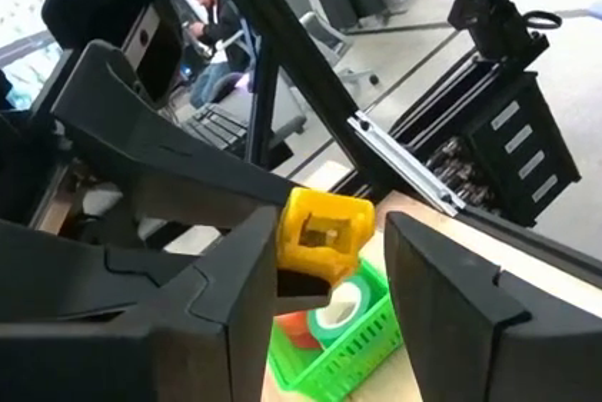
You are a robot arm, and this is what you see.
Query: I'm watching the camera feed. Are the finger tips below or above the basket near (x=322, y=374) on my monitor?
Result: In the image, the finger tips are above the basket near (x=322, y=374).
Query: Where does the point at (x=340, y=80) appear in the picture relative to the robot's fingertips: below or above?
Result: The point at (x=340, y=80) appears above the robot's fingertips in the picture.
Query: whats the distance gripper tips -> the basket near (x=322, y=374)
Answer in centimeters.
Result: Something like 28.9 centimetres.
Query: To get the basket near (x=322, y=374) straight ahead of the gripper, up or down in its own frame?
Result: Move the gripper down.
